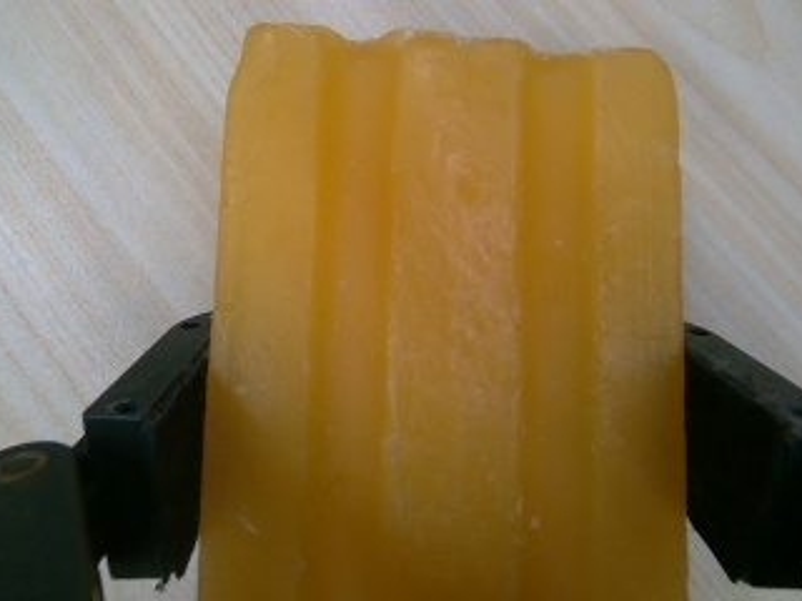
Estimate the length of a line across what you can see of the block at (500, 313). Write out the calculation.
Actual size ≈ 6.4 cm
Edges: (214, 313), (682, 313)
Size in the image = 682 − 214 = 468 px
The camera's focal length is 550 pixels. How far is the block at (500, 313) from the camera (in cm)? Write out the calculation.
Depth = focal length × actual size ÷ size in the image = 550 × 6.4 ÷ 468 = 7.5 cm
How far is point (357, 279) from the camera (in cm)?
7.3
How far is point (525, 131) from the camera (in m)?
0.07
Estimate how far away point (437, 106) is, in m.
0.07
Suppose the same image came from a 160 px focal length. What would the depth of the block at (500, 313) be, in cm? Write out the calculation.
Depth = focal length × actual size ÷ size in the image = 160 × 6.4 ÷ 468 = 2.2 cm
